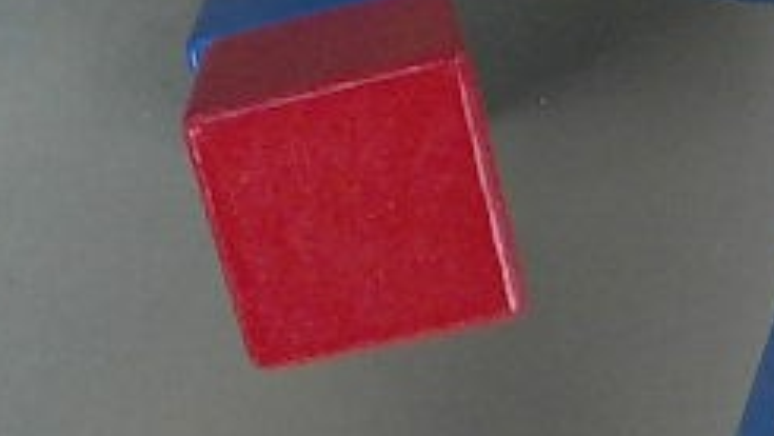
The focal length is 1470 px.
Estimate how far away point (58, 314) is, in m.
0.361
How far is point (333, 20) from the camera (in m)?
0.277
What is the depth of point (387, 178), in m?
0.243
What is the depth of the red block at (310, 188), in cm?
24.2
